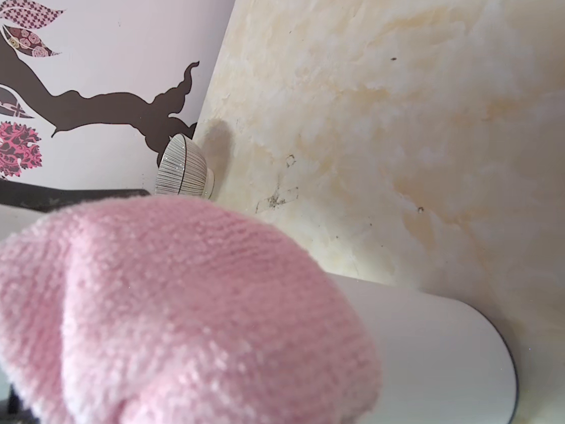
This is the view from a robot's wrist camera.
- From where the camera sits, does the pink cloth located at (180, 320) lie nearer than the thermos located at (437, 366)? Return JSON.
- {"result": true}
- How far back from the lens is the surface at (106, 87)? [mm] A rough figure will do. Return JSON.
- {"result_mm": 531}
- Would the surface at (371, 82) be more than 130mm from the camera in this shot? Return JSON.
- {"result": true}
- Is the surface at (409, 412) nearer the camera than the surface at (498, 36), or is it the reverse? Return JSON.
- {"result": "surface at (409, 412)"}
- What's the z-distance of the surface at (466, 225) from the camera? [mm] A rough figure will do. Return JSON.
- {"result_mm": 212}
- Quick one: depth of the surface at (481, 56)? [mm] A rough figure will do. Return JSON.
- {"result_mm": 225}
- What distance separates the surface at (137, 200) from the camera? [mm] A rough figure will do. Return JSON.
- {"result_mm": 62}
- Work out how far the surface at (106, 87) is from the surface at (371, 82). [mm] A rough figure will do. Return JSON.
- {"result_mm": 454}
